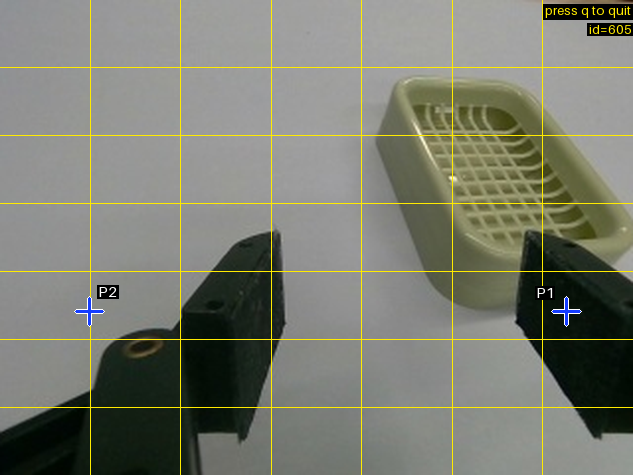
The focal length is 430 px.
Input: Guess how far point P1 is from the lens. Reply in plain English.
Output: Close to 7.8 centimetres.
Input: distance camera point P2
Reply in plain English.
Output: Depth: 15.8 centimetres.
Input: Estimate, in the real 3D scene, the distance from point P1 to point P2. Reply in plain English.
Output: Just about 15.1 centimetres.
